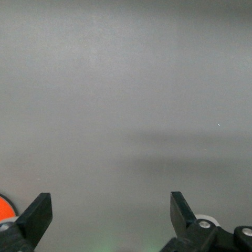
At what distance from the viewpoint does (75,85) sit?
55.3 cm

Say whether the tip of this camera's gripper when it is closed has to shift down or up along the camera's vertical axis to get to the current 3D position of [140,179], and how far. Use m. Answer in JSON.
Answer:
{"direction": "down", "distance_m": 0.095}

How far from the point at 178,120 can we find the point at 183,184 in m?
0.196

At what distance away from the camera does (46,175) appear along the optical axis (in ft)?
2.009

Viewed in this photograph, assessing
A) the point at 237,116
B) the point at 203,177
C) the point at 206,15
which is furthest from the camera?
the point at 203,177

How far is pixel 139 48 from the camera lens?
1.731 ft

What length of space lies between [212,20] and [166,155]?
0.372 meters

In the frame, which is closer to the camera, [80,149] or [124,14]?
[124,14]

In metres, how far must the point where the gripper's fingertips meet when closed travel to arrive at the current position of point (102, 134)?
0.422

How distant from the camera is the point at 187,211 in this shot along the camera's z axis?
119 millimetres

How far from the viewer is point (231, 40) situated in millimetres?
517

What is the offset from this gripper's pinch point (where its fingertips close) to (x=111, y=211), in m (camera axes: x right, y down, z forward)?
(-0.035, 0.203, 0.468)

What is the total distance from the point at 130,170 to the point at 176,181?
0.451 ft

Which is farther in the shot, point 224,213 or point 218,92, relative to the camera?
point 224,213

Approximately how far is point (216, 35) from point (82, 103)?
1.286 feet

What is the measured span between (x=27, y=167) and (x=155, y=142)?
1.284ft

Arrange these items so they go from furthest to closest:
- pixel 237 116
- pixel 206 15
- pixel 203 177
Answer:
pixel 203 177 → pixel 237 116 → pixel 206 15

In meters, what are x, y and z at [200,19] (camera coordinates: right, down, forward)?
(0.187, -0.267, 0.509)

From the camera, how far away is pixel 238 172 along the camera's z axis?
1.939 feet

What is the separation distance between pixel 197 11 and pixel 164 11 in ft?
0.268

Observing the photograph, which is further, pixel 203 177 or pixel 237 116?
pixel 203 177

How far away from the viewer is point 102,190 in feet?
2.025

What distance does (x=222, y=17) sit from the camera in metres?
0.506

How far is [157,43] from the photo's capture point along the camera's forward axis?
0.524m

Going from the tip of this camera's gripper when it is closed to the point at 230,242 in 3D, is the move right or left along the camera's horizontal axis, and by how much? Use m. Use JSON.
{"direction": "right", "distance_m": 0.063}

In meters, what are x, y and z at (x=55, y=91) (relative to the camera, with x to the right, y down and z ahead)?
(-0.193, -0.094, 0.558)

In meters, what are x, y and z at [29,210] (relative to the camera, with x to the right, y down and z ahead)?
(-0.059, 0.051, 0.122)
